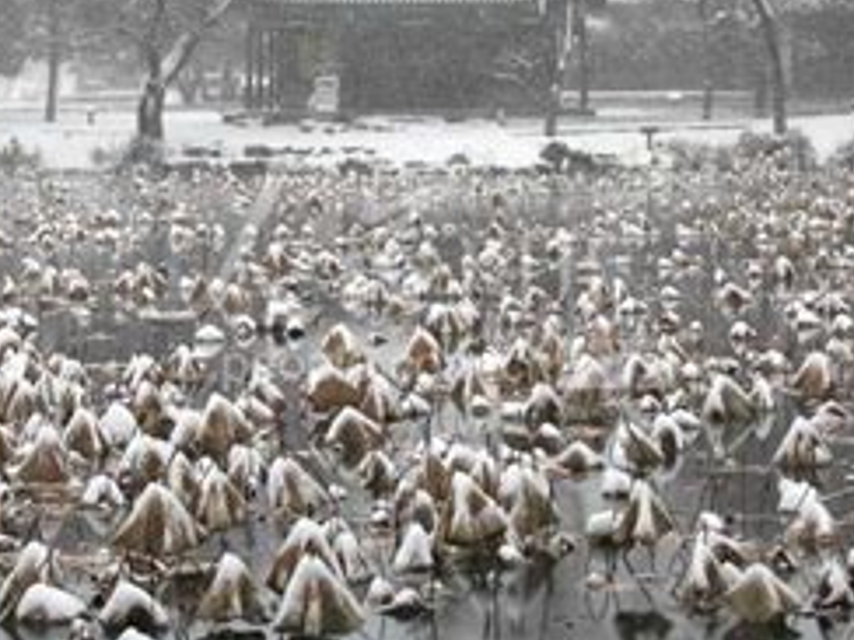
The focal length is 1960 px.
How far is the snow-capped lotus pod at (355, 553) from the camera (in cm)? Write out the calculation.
Edges: (336, 518), (367, 579)
Physical span ≈ 29.5 cm
Span in the image = √((367 - 336)² + (579 - 518)²) = 68 px
Distance from the camera = focal length · physical span / span in the image = 1960 · 29.5 / 68 = 850.3 cm
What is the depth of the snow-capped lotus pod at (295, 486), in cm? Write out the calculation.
Edges: (263, 492), (326, 492)
Physical span ≈ 30.0 cm
Span in the image = 326 - 263 = 63 px
Distance from the camera = focal length · physical span / span in the image = 1960 · 30.0 / 63 = 933.3 cm
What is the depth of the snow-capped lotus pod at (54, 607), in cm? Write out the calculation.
Edges: (15, 607), (86, 607)
Physical span ≈ 29.2 cm
Span in the image = 86 - 15 = 71 px
Distance from the camera = focal length · physical span / span in the image = 1960 · 29.2 / 71 = 806.1 cm
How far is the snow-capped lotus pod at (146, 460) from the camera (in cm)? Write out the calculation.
Edges: (152, 435), (134, 487)
Physical span ≈ 26.7 cm
Span in the image = √((152 - 134)² + (487 - 435)²) = 55 px
Distance from the camera = focal length · physical span / span in the image = 1960 · 26.7 / 55 = 951.5 cm
